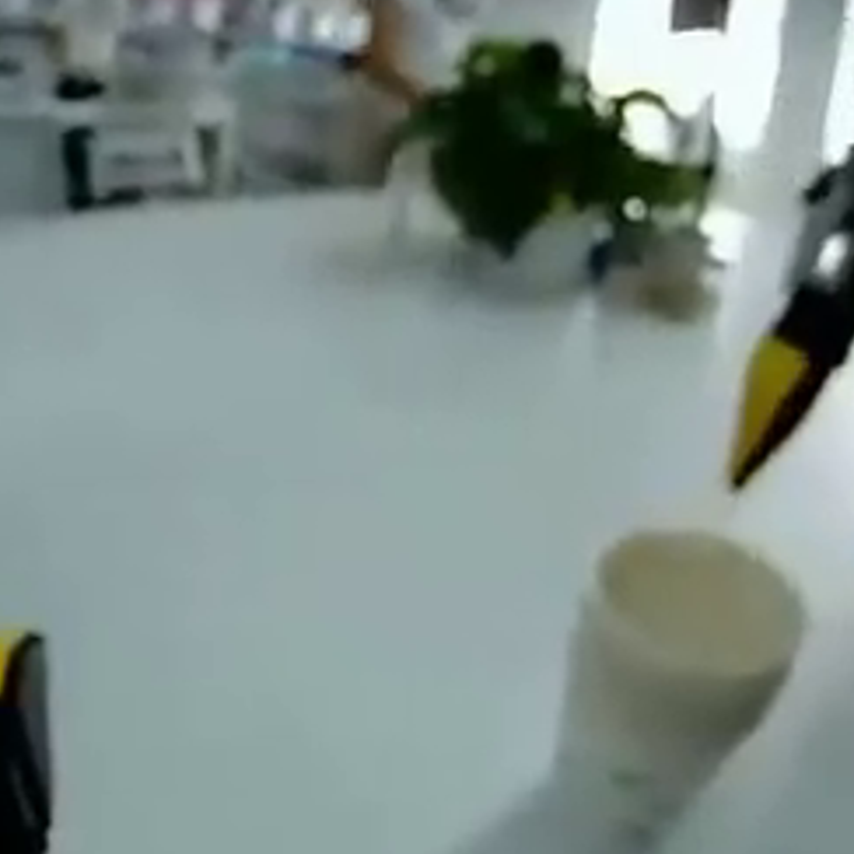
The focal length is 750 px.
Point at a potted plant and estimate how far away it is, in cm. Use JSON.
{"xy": [540, 176], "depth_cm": 83.8}
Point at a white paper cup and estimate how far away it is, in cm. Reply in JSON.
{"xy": [691, 624], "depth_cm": 22.3}
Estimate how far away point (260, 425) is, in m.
0.512
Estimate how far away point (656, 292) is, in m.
0.912
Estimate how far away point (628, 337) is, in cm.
80.5
